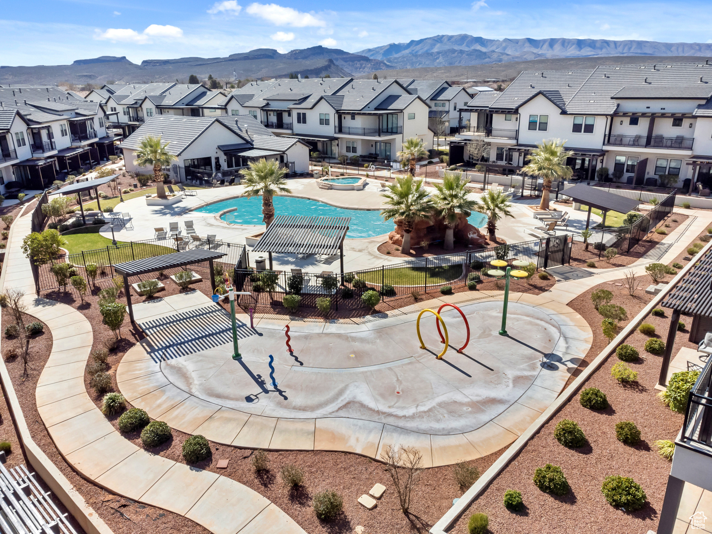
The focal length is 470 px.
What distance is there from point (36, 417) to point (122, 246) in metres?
18.0

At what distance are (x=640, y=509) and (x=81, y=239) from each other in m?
35.4

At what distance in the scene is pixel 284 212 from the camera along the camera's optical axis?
41.8m

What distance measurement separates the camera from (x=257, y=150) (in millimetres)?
54531

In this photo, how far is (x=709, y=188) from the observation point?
42375 millimetres

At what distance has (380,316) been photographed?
2097 cm

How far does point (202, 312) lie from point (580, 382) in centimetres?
1564

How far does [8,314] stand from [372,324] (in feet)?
54.2

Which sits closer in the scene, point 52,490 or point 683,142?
point 52,490

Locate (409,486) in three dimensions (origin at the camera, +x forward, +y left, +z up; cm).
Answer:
(1120, -127, -521)

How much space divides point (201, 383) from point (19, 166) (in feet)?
155

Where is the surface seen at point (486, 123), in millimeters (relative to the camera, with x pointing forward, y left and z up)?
(55938, -15512, 17031)

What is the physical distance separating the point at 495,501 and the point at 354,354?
810 cm

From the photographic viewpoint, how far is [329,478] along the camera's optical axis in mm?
11852

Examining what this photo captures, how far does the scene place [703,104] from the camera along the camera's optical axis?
41.8 metres

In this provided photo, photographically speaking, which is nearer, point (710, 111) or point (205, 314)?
point (205, 314)

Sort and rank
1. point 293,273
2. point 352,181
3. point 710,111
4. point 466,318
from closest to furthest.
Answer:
1. point 466,318
2. point 293,273
3. point 710,111
4. point 352,181

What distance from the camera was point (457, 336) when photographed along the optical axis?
19.0 m

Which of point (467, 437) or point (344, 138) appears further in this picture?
point (344, 138)

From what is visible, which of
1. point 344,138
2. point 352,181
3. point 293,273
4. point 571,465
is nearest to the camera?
point 571,465

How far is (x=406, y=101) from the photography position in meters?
61.4

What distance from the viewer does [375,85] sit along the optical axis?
66.0 metres

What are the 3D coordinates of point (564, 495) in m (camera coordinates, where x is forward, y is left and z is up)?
(10.62, -4.69, -5.14)
